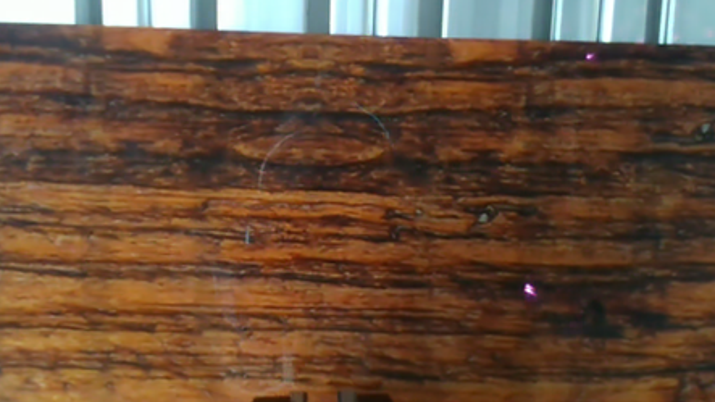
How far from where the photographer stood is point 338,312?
0.275 meters

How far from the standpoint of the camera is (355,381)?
0.279 metres

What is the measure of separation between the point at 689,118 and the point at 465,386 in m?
0.128

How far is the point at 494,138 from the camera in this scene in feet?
0.874

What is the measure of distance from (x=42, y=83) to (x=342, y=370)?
0.152 meters

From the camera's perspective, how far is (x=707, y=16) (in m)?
0.265

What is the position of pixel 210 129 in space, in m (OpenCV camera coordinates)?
(-0.053, -0.026, 0.262)

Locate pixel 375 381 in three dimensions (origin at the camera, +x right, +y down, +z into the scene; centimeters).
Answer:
(0.7, 6.9, 27.9)

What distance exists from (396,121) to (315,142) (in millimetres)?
30

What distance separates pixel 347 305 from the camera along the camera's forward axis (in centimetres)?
27.4

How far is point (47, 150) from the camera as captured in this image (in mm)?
261

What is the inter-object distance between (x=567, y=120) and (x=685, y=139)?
4.3cm

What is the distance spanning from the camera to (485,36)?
26.3cm

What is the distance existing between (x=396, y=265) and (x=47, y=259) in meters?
0.129

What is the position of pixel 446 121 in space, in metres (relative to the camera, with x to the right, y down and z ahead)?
(0.032, -0.029, 0.265)

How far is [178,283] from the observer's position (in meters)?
0.271

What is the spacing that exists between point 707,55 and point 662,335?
104 millimetres

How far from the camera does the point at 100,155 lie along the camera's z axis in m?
0.262
